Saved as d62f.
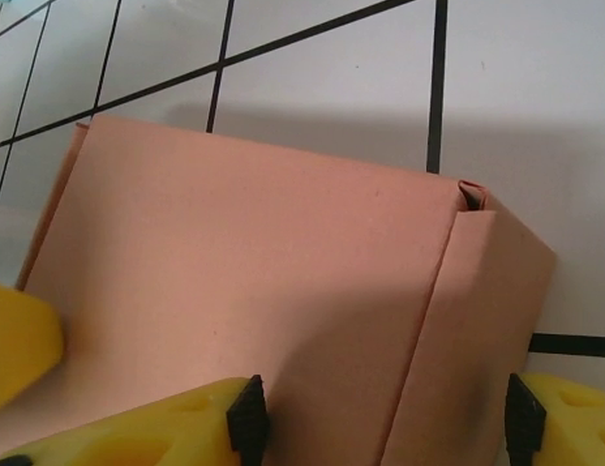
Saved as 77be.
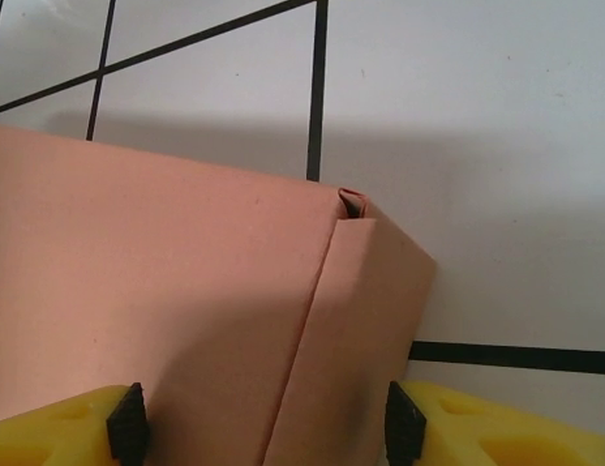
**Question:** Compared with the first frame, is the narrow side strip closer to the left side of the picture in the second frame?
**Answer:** yes

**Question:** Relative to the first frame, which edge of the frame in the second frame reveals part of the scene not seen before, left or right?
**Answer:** right

